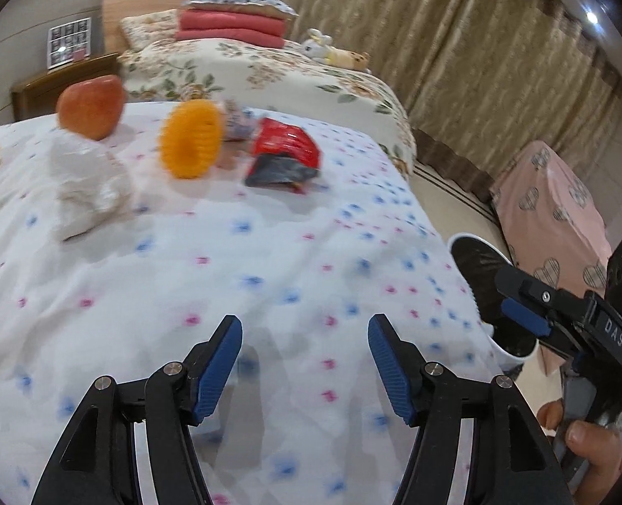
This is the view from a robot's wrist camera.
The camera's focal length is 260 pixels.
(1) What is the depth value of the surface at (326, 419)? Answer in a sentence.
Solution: The photo places the surface at (326, 419) at a depth of 11.2 cm.
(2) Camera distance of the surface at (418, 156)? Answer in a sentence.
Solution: In camera coordinates, the surface at (418, 156) has a depth of 188.2 cm.
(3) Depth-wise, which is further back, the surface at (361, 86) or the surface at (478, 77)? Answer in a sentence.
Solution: Seen from the camera, of the surface at (361, 86) and the surface at (478, 77) the further one is the surface at (478, 77).
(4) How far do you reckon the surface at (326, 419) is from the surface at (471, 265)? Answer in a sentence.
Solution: The vector from the surface at (326, 419) to the surface at (471, 265) has a length of 36.4 cm.
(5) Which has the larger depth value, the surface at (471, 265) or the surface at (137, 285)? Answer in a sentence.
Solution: Between the surface at (471, 265) and the surface at (137, 285), the more distant from the lens is the surface at (471, 265).
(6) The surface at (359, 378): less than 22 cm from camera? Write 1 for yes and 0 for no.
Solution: 1
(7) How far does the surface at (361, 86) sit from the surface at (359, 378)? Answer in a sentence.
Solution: The surface at (361, 86) lies at a distance from the surface at (359, 378) of about 99.4 cm.
